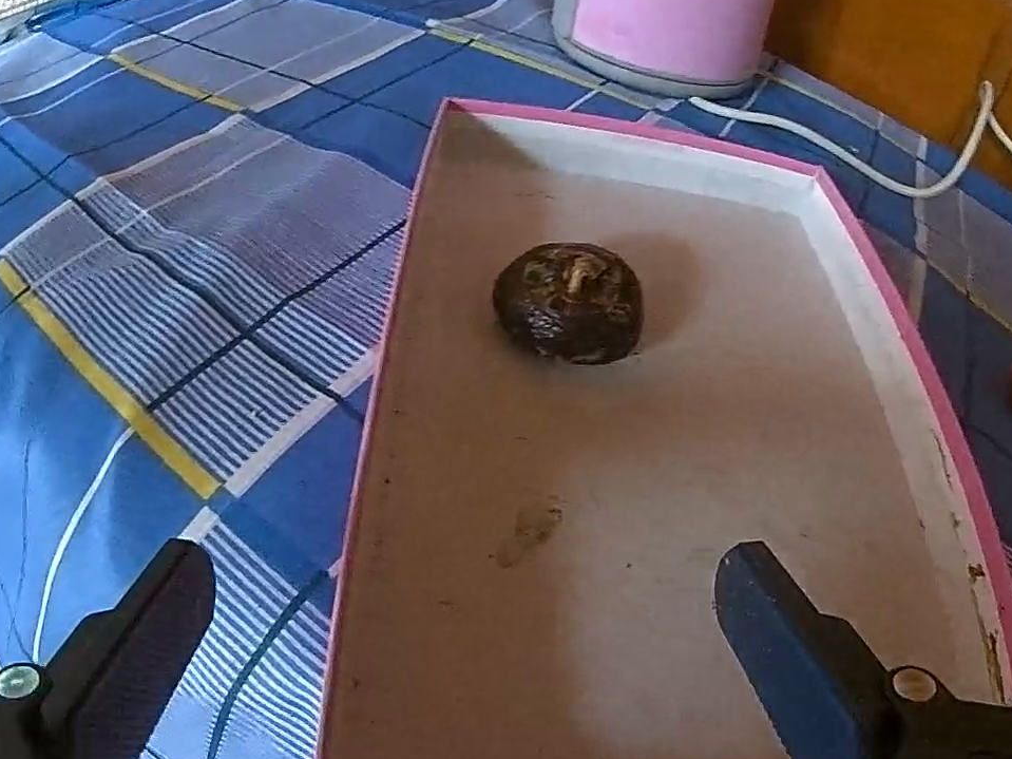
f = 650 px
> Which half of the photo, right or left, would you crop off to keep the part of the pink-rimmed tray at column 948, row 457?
left
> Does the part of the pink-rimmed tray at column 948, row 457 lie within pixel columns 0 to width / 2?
no
